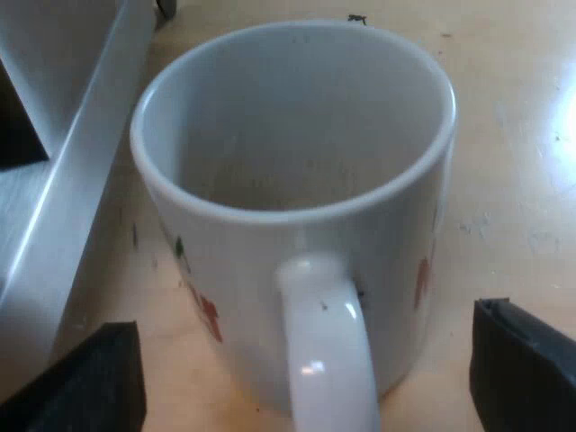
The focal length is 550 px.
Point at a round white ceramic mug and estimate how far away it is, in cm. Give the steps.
Location: (292, 143)
Opposite edges: (254, 391), (308, 22)
Apparent span = √((308 − 254)² + (391 − 22)²) = 373 px
True span ≈ 11.6 cm
Depth = focal length × true span / apparent span = 550 × 11.6 / 373 = 17.1 cm
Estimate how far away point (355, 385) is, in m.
0.10
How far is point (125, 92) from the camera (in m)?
0.27
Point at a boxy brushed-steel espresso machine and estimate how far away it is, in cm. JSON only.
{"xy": [73, 54], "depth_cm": 22.4}
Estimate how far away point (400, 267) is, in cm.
13.8
